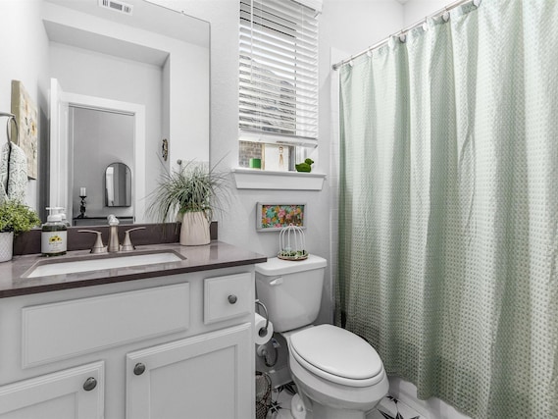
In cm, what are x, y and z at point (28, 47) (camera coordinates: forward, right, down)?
(120, -97, -63)

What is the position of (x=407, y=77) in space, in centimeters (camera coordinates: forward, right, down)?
(159, 67, -69)

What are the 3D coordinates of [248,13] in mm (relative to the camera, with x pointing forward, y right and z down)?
(1742, -172, -1118)

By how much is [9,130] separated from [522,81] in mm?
1901

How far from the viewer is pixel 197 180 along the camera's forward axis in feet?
4.91

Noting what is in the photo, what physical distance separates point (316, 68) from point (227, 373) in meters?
1.80

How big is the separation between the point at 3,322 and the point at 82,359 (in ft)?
0.72

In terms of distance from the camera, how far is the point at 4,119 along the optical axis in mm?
1115

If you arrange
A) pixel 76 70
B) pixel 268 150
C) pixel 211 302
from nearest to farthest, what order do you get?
pixel 211 302 < pixel 76 70 < pixel 268 150

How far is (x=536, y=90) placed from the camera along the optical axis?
3.59 feet

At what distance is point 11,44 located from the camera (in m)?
1.13

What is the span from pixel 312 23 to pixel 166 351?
6.59ft

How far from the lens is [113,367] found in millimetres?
915

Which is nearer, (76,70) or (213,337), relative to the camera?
(213,337)

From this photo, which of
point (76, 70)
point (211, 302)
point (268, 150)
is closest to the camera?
point (211, 302)

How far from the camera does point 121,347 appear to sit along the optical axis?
3.03ft

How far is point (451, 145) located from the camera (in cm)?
136

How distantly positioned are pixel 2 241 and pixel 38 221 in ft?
0.47

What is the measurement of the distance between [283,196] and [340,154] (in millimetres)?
490

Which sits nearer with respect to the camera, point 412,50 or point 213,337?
point 213,337

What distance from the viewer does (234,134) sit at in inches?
66.9

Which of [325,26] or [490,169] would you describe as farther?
[325,26]

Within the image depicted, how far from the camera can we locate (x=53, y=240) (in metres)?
1.17
